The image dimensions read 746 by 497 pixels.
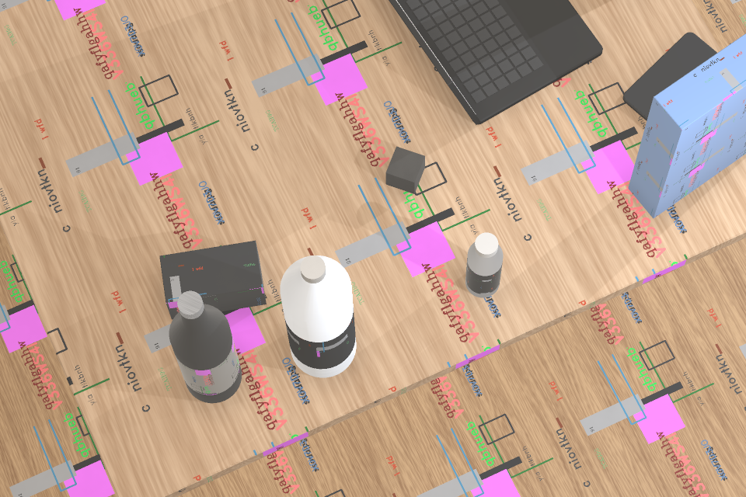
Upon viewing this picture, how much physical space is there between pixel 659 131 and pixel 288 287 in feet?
1.667

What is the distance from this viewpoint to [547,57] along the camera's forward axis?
9.037 ft

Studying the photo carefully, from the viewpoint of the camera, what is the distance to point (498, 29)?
2.770 m

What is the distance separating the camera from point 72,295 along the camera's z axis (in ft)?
8.711

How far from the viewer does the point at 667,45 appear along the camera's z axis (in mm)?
2771

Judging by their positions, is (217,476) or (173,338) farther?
(217,476)

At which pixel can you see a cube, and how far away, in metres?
[405,170], 2.666 metres

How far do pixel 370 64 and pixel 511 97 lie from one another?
206mm

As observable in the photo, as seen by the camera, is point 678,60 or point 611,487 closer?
point 678,60

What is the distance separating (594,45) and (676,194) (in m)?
0.258

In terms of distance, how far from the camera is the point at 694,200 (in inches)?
105.84

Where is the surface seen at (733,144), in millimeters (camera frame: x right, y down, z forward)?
(480, -139, 2619)

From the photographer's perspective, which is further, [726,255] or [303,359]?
[726,255]

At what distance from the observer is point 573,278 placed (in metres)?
2.652

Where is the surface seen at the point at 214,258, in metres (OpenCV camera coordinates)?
(-0.210, 0.013, 2.595)

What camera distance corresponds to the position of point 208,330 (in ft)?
7.852

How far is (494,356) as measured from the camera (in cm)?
330.8

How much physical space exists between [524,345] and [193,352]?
102.0 centimetres
